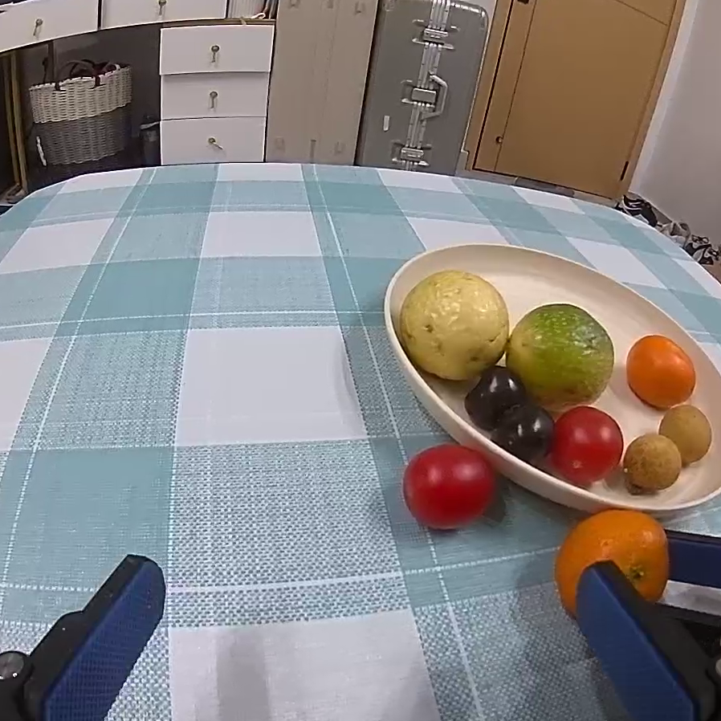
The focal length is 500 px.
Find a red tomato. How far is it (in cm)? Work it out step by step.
Pixel: (446, 478)
Opposite edges: (403, 486), (494, 486)
Span in the image = 494 - 403 = 91 px
Physical span ≈ 3.1 cm
Distance from the camera = focal length · physical span / span in the image = 500 · 3.1 / 91 = 17.0 cm
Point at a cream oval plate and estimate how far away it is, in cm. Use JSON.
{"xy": [531, 279], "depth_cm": 29.3}
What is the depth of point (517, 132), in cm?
186.8
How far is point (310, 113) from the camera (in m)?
1.318
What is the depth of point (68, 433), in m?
0.175
